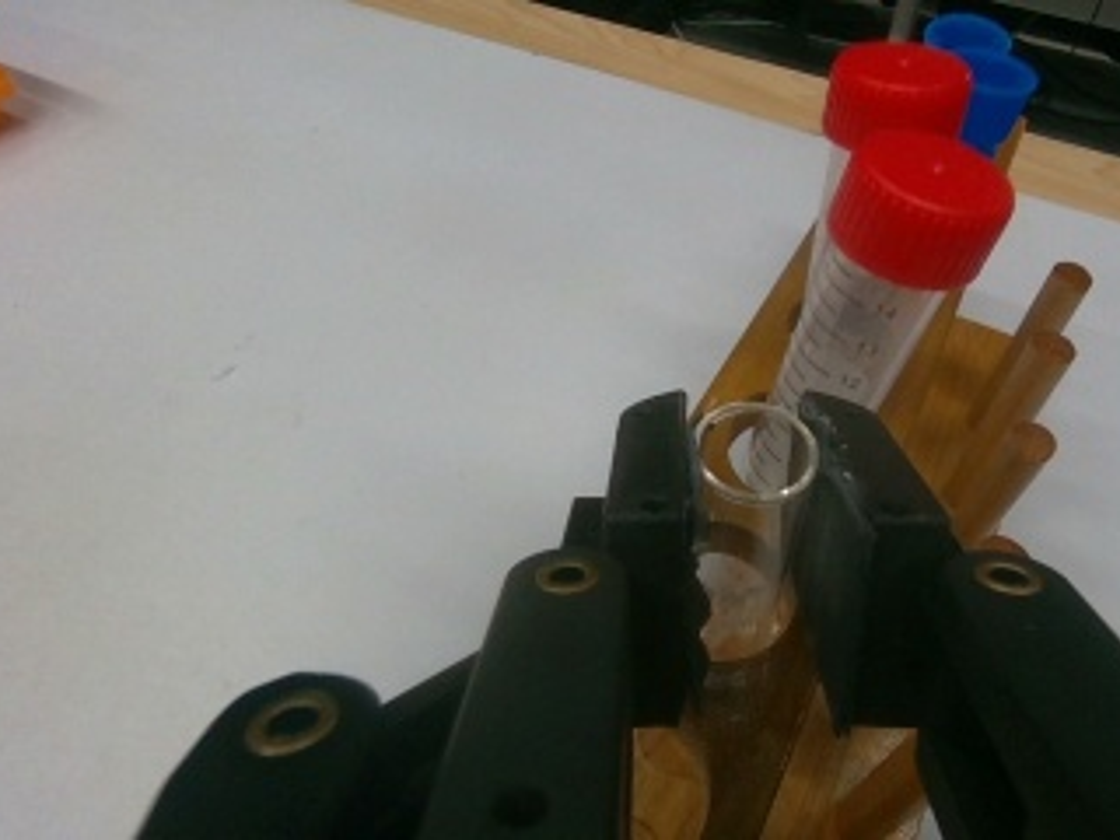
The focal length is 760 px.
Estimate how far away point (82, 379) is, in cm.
23.9
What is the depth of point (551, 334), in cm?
26.1
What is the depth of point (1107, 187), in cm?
37.4
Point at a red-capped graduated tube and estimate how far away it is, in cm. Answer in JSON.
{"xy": [922, 201], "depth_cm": 8.7}
